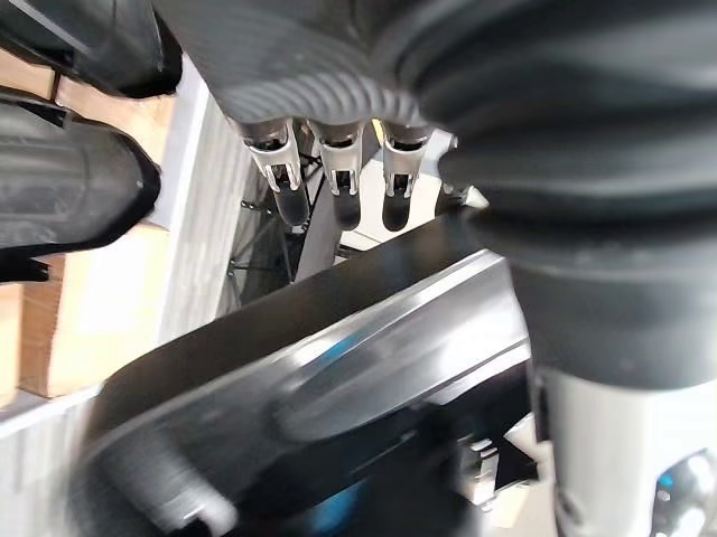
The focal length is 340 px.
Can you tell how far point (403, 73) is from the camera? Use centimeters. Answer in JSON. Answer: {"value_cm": 6.4}
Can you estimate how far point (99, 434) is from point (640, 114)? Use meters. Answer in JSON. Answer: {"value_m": 0.143}
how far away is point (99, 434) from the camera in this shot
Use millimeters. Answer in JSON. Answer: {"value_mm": 99}
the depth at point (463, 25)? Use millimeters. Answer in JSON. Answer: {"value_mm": 48}
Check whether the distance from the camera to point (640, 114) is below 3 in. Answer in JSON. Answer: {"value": true}
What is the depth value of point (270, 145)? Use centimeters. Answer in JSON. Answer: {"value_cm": 12.7}
